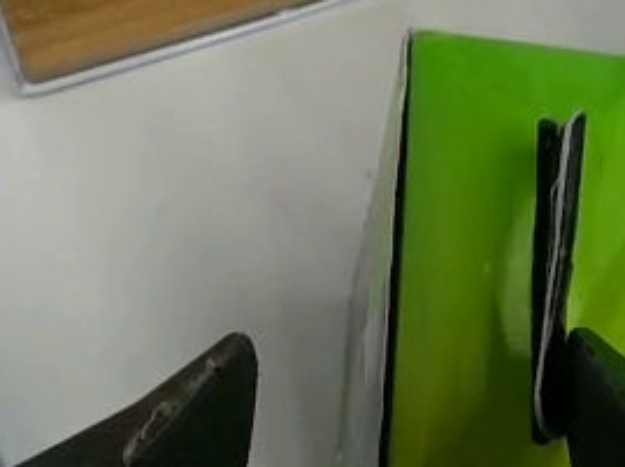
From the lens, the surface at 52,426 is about 323 millimetres away.
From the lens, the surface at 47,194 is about 353 millimetres away.
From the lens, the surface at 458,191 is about 166 millimetres away.
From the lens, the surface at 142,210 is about 352 millimetres away.
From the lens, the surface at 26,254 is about 344 millimetres away.
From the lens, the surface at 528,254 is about 161 millimetres away.
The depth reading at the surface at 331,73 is 377 millimetres.
